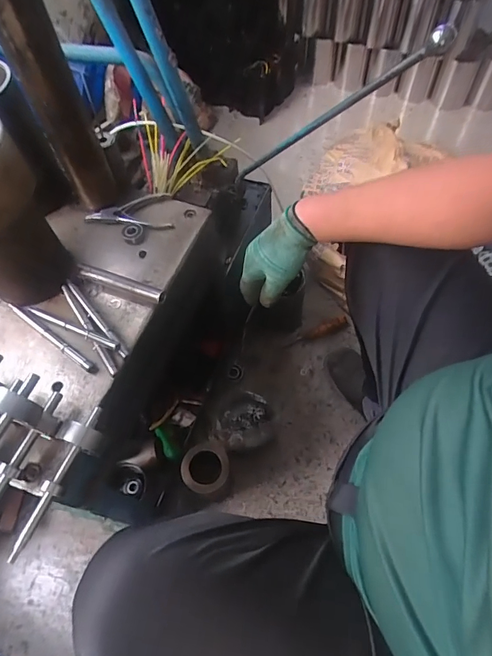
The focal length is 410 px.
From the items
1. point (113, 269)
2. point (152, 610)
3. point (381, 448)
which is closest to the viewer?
point (152, 610)

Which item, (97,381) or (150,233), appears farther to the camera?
(150,233)

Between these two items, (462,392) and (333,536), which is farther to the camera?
(333,536)

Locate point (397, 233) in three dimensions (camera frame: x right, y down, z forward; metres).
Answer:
(0.182, -0.114, 0.493)

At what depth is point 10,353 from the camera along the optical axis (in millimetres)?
536

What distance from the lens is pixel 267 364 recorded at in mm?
1004

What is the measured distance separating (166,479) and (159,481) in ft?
0.05

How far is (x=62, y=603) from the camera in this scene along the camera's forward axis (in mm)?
770

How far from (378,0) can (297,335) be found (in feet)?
3.50

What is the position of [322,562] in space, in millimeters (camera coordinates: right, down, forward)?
(79, 242, 423)

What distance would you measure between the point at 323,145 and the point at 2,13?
112.1 cm

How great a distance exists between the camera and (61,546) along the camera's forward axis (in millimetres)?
811

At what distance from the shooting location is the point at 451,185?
0.45 meters

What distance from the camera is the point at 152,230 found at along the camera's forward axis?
24.92 inches

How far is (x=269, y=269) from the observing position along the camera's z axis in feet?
1.82

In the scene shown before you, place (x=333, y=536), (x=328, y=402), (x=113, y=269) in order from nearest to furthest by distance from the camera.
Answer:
(x=333, y=536), (x=113, y=269), (x=328, y=402)

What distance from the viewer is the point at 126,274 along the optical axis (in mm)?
606

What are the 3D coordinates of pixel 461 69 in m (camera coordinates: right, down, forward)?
(0.675, -0.811, 1.288)

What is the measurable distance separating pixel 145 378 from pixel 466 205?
68.8 centimetres

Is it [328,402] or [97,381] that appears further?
[328,402]

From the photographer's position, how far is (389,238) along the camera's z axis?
19.84 inches

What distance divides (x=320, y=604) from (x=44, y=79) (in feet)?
2.15

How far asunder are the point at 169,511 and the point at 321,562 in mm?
533
